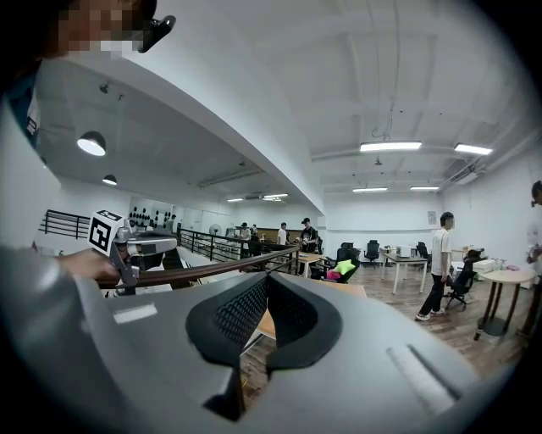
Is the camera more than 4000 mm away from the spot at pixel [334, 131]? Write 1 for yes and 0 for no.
0
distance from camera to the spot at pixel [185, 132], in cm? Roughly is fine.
Approx. 258 cm
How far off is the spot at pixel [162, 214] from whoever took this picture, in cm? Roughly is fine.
Approx. 596 cm
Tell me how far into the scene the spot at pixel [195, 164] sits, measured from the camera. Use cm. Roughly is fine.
Approx. 421 cm
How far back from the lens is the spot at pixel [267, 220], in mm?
Approx. 6613 mm
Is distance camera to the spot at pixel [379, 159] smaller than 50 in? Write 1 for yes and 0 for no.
0
